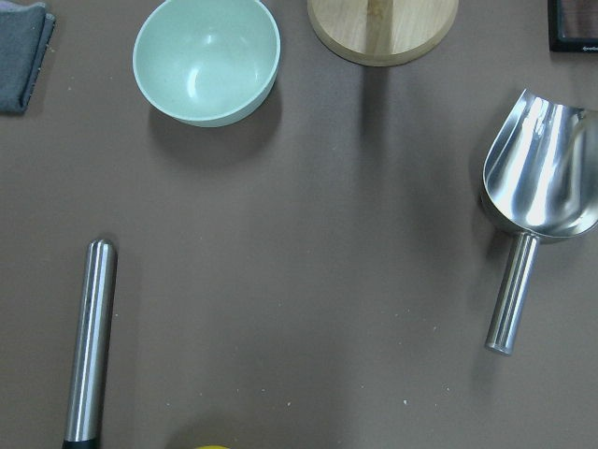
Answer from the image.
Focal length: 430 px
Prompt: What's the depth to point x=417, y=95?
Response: Roughly 41.4 centimetres

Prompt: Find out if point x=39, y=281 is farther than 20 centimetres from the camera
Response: Yes

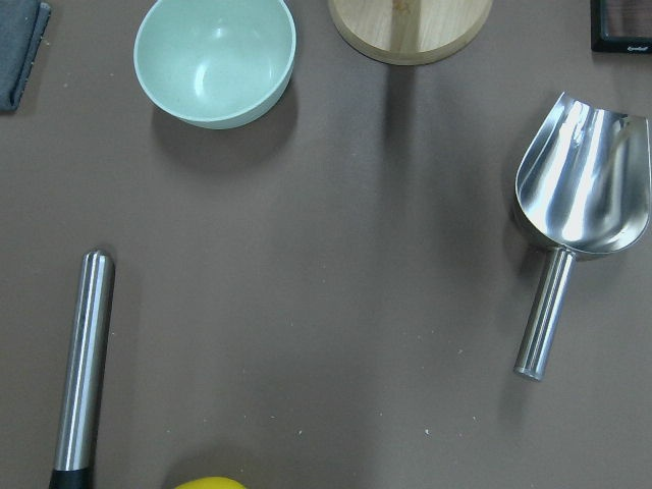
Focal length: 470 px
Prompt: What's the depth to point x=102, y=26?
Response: Roughly 46.2 centimetres

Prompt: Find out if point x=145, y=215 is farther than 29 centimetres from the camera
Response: Yes

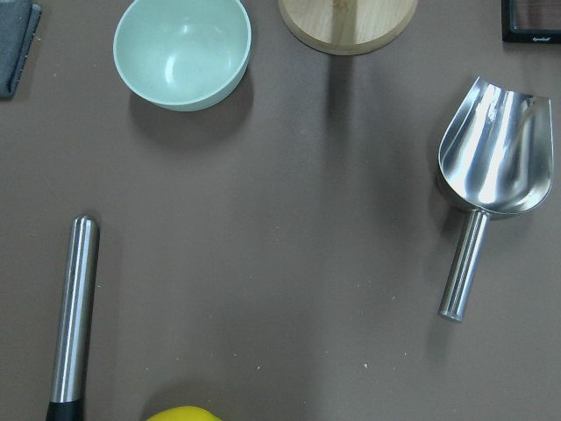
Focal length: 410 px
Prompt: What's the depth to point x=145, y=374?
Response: Roughly 38.0 centimetres

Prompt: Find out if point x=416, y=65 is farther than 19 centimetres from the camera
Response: Yes

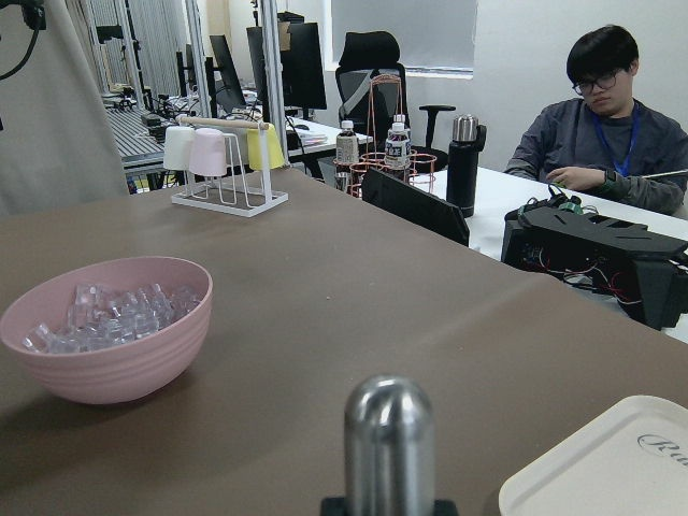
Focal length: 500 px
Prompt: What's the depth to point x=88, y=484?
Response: Roughly 40.9 centimetres

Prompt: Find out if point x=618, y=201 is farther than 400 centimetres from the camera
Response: No

